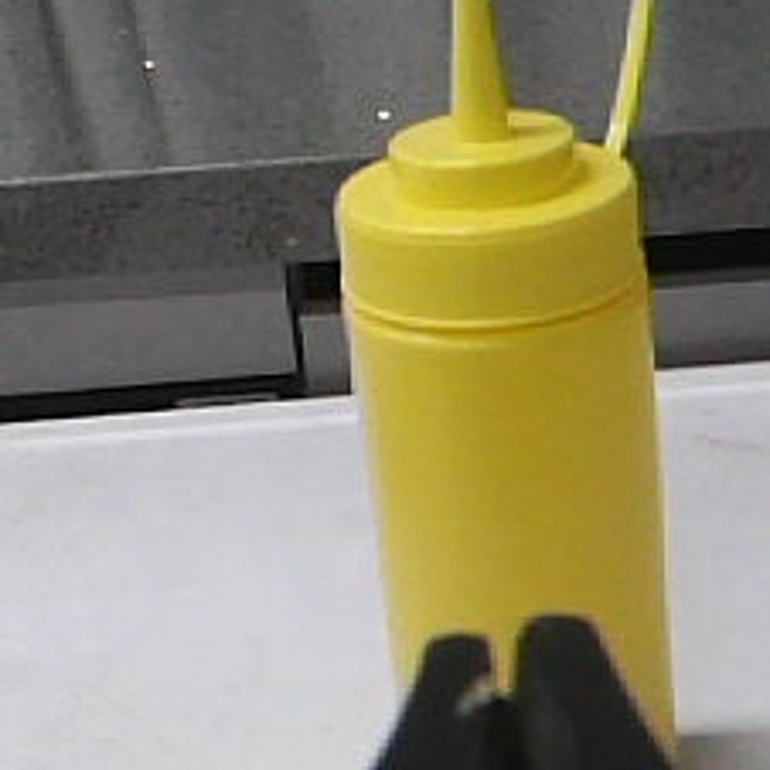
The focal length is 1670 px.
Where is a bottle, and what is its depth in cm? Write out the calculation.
Location: (499, 318)
Edges: (344, 306), (647, 309)
Apparent size = √((647 − 344)² + (309 − 306)²) = 303 px
Actual size ≈ 6.0 cm
Distance from the camera = focal length × actual size ÷ apparent size = 1670 × 6.0 ÷ 303 = 33.1 cm
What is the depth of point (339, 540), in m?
0.54
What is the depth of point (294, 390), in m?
0.65
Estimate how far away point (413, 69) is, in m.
0.71
